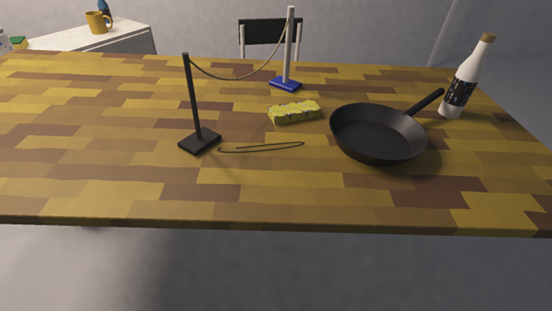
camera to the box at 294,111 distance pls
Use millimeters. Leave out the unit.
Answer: 768
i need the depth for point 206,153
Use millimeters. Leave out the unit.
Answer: 661
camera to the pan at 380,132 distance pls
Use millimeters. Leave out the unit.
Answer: 752
